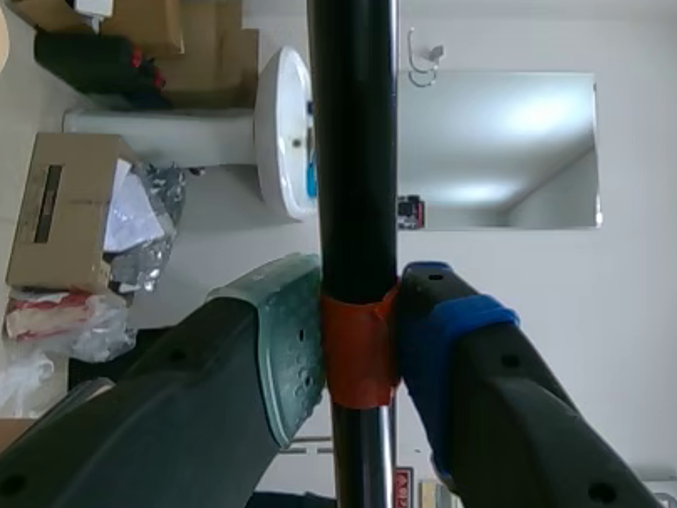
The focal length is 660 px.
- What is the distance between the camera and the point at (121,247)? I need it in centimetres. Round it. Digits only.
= 211
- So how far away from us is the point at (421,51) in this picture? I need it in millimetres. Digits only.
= 2649
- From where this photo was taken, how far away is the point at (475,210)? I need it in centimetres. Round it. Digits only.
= 266
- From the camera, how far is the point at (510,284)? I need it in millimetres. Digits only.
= 2591
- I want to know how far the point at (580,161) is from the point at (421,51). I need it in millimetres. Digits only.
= 790
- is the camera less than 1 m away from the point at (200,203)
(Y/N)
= N.
